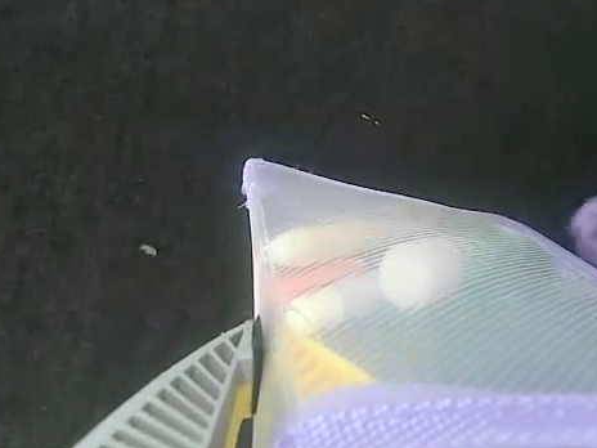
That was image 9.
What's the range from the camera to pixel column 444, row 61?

27.5 cm from the camera.

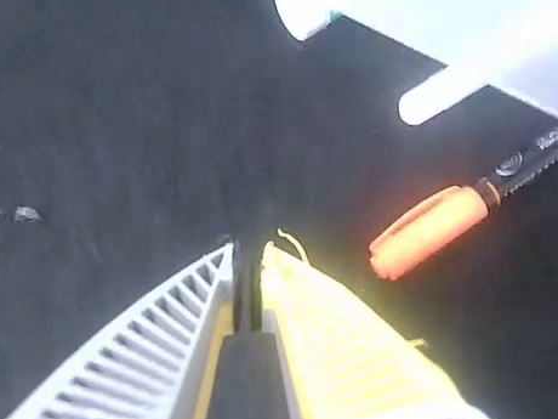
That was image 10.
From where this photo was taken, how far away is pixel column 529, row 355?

Somewhere near 17.7 cm.

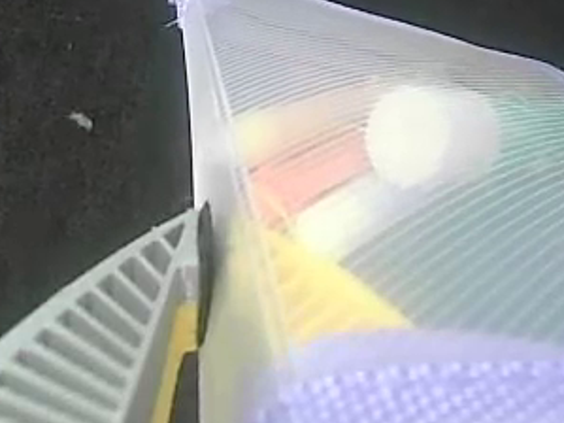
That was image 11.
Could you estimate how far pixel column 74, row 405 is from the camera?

Pixel column 74, row 405 sits about 9.4 cm away.

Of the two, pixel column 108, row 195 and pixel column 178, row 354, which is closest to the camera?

Pixel column 178, row 354, it seems.

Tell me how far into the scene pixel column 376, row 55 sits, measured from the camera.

25.8 cm.

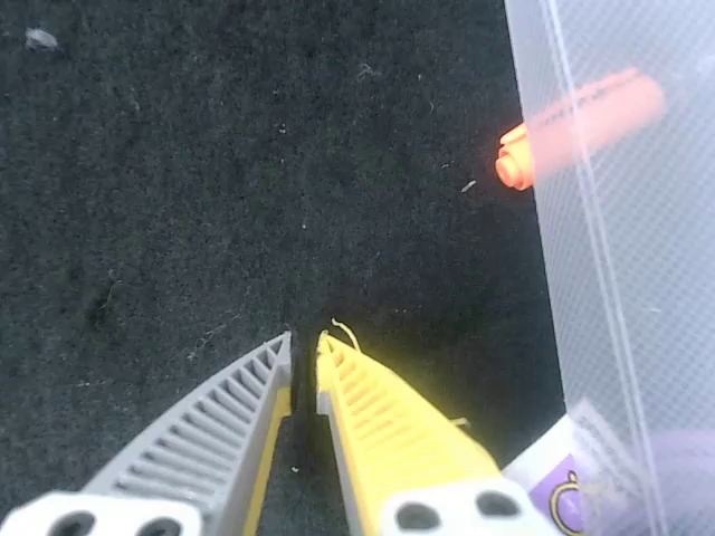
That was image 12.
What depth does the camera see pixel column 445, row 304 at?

About 13.3 cm from the camera.

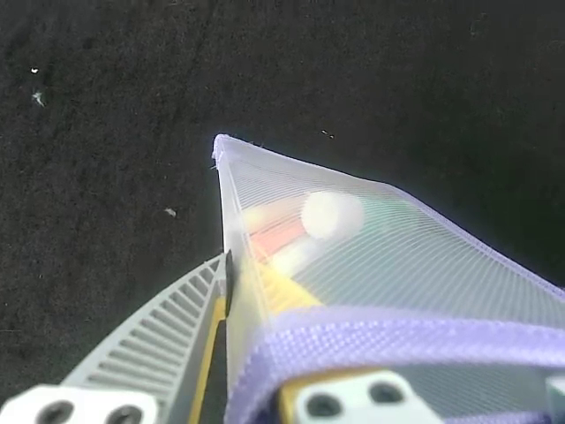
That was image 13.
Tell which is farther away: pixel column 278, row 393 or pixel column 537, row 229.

Pixel column 537, row 229 lies farther out.

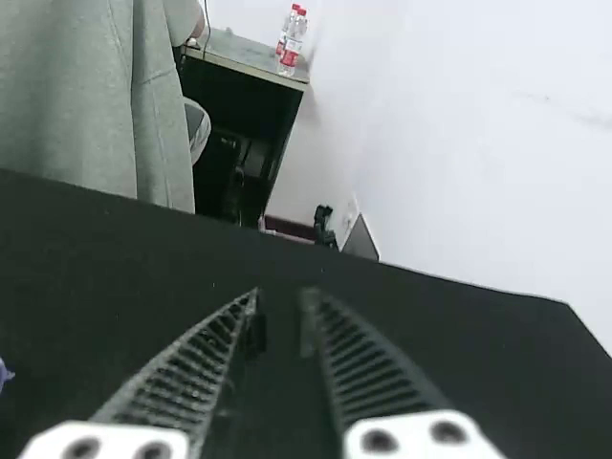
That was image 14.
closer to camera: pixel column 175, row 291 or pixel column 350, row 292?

It looks like pixel column 175, row 291 is nearer.

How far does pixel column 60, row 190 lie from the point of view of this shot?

Estimated at 44.4 cm.

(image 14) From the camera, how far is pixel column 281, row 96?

About 160.0 cm.

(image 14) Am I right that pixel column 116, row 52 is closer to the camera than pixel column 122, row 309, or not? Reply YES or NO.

NO.

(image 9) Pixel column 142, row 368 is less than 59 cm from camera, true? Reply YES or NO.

YES.

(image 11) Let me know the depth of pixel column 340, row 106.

Close to 23.1 cm.

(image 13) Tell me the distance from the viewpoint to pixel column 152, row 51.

26.6 cm, roughly.

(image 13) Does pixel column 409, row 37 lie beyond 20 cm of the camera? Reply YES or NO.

YES.

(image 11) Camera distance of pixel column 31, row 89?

About 26.9 cm from the camera.

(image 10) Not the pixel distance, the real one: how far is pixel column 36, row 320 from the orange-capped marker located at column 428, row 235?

14.0 cm or so.

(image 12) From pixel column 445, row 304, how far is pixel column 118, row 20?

12.0 cm

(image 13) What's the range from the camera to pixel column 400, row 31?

Maybe 28.3 cm.

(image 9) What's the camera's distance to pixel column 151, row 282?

Around 27.5 cm.

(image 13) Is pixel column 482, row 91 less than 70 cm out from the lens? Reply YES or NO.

YES.

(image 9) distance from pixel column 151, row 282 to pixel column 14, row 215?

6.7 cm or so.

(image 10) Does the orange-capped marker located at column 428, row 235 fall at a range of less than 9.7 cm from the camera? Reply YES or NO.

NO.

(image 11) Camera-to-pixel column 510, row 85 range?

It's roughly 27.0 cm from the lens.

